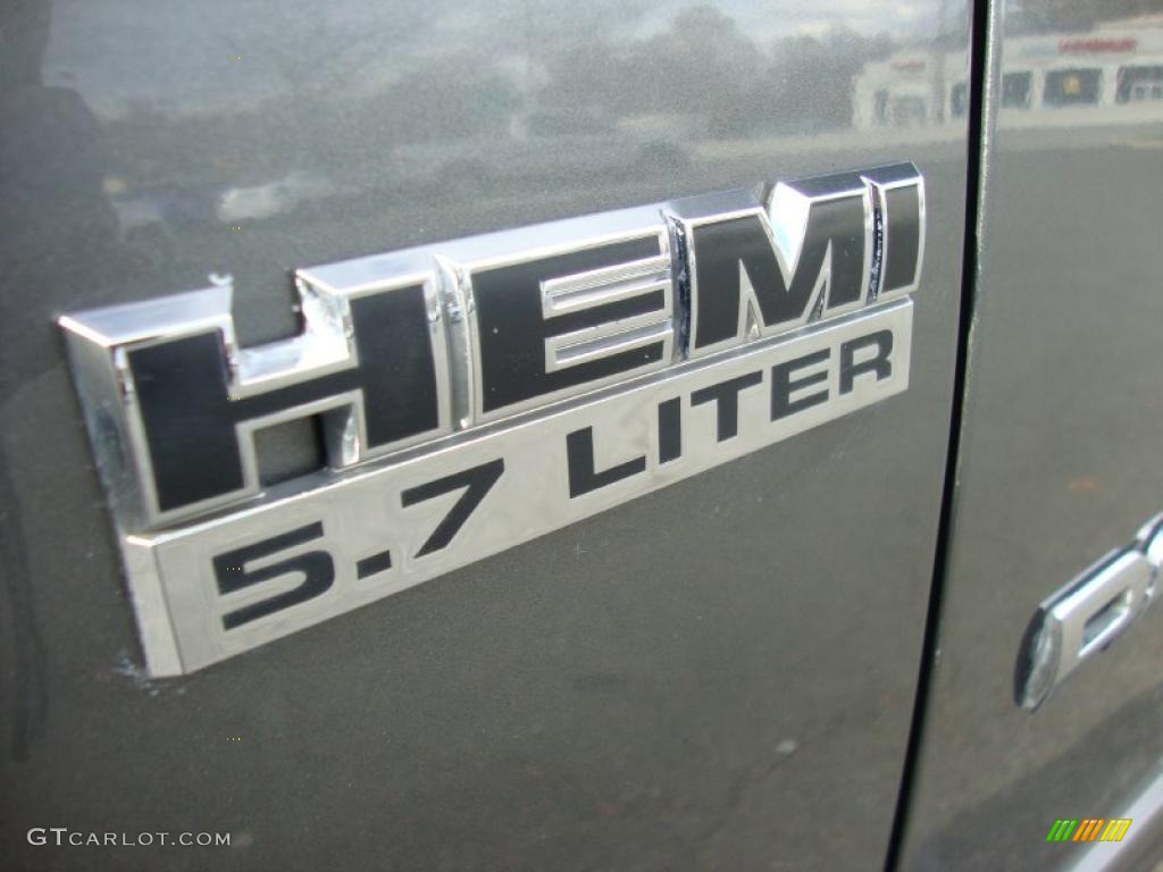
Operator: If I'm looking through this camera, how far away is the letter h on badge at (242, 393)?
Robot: 22.0 cm
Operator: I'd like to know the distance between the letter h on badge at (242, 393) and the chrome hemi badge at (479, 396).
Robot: 3.8 cm
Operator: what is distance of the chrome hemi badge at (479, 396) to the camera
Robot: 24.1 cm
